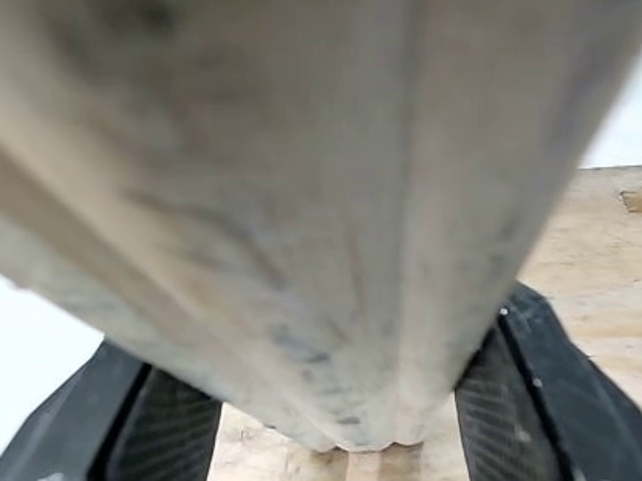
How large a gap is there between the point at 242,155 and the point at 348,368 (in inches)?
1.46

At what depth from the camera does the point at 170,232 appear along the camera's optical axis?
43mm

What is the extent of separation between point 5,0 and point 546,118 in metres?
0.037

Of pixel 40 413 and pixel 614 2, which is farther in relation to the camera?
pixel 40 413

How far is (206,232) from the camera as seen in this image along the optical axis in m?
0.042

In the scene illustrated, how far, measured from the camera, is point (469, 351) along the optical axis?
67 millimetres

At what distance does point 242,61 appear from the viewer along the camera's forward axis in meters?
0.031

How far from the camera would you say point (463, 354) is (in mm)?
66

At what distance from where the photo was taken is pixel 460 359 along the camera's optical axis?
0.220 ft

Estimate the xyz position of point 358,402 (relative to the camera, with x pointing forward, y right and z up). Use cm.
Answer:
(7.4, 0.6, -2.6)

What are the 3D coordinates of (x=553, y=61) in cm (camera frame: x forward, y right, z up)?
(3.1, 1.6, 1.2)

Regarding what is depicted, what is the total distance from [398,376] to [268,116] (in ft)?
0.150

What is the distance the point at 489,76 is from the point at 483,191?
1.0 cm

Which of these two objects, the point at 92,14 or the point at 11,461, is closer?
the point at 92,14

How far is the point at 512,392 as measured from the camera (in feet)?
0.192

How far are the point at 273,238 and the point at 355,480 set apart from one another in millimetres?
91

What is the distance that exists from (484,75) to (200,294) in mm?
35

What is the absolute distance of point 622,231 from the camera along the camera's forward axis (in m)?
0.146

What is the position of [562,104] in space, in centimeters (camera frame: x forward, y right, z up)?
(3.4, 1.8, 1.0)

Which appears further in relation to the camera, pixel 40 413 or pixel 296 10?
pixel 40 413

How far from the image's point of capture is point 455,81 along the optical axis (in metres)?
0.032
